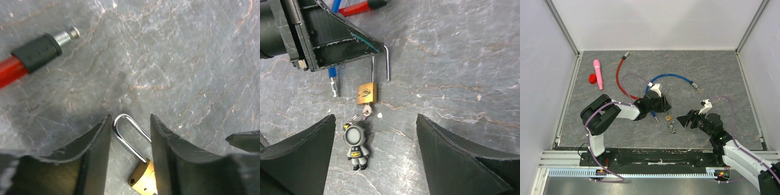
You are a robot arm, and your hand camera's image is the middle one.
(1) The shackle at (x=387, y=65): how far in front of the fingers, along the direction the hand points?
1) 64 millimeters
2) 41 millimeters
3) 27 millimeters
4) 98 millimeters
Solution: 4
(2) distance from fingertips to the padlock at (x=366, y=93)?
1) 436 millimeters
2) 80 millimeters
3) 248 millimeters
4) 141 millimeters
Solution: 2
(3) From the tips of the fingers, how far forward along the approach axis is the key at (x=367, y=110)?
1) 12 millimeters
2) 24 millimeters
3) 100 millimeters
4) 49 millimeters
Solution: 4
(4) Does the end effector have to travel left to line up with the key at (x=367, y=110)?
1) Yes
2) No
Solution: 1
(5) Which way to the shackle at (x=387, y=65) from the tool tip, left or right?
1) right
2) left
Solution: 1
